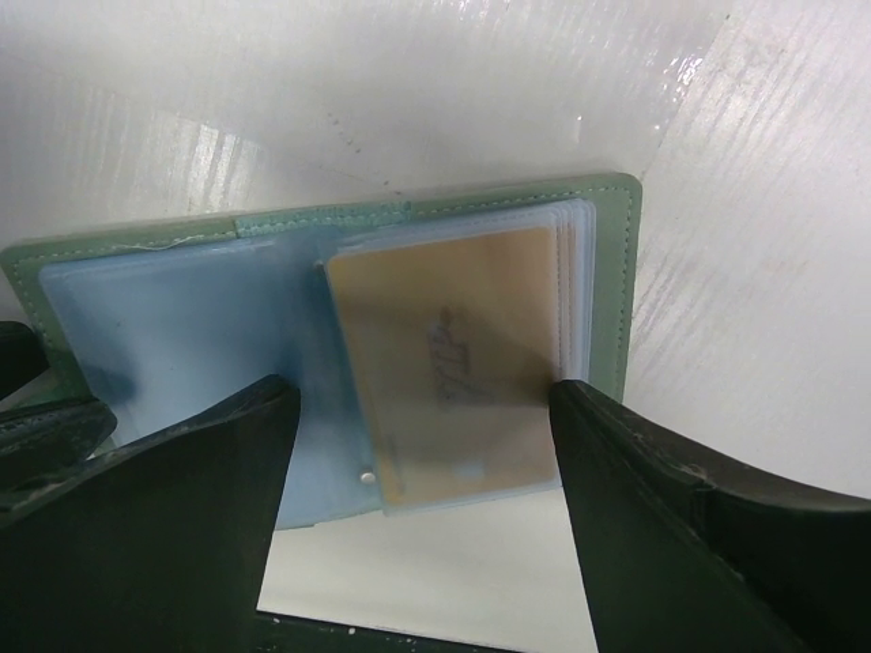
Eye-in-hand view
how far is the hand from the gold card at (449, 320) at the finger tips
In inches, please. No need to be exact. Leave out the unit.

1

